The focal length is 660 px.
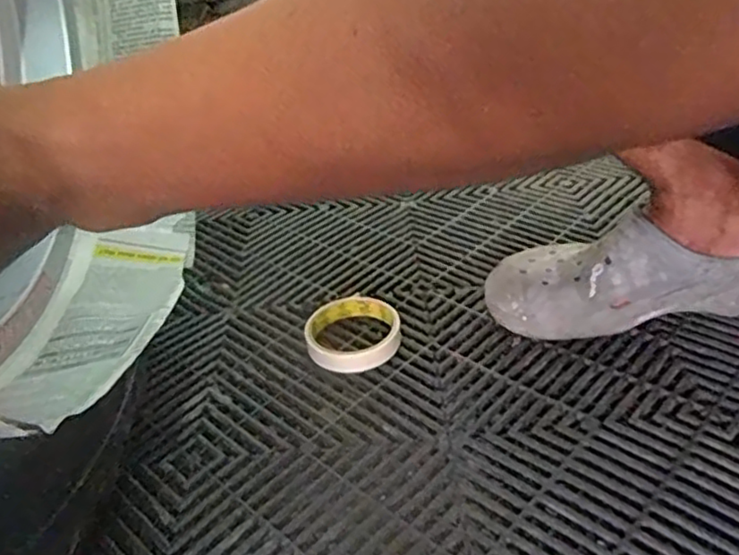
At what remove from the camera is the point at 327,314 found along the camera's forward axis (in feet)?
2.098

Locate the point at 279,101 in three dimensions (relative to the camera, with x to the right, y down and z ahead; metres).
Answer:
(-0.026, -0.050, 0.189)

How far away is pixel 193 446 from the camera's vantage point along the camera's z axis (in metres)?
0.536

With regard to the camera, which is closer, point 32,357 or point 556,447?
point 32,357

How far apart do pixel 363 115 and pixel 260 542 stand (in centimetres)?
36.3

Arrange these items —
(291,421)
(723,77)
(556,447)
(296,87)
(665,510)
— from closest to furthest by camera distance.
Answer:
1. (723,77)
2. (296,87)
3. (665,510)
4. (556,447)
5. (291,421)

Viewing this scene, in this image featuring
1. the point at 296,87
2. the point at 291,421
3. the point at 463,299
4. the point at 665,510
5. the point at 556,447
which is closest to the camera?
the point at 296,87

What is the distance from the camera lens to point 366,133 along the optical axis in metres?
0.180

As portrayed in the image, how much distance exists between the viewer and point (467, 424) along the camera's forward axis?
1.733 feet

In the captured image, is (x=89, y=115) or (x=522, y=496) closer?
(x=89, y=115)

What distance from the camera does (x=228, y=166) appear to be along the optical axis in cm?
21.0

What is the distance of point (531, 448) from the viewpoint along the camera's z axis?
1.639 feet

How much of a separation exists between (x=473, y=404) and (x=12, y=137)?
1.347ft

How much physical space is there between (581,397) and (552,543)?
0.142 meters

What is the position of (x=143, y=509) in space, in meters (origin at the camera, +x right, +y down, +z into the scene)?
(-0.165, 0.170, 0.484)

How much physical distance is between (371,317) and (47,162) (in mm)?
434

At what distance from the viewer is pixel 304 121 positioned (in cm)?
18.6

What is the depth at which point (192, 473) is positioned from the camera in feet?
1.678

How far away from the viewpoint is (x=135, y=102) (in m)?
0.211

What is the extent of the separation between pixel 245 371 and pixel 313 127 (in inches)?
17.72

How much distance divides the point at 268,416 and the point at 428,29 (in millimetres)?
444

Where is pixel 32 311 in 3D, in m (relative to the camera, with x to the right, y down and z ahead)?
(-0.213, 0.021, 0.418)

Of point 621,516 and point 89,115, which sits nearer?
point 89,115
